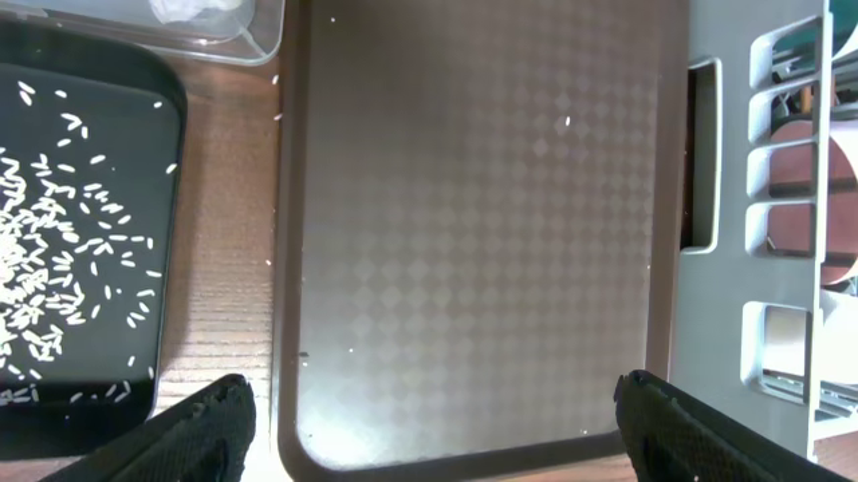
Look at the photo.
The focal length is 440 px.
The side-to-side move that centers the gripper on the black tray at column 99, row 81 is 17 cm left.
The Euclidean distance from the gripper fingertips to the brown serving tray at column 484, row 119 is 24 cm.
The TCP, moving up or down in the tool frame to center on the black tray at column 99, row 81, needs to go 5 cm up.
